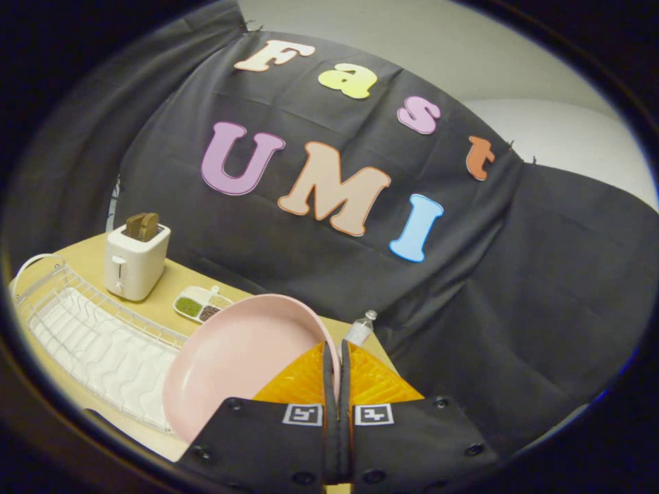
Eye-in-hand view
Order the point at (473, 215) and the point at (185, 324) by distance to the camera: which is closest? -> Closer: the point at (185, 324)
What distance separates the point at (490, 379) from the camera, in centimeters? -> The depth is 59.6 cm.
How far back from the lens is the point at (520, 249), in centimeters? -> Roughly 78.2 cm from the viewpoint.
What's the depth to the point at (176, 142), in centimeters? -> Its depth is about 66.6 cm.
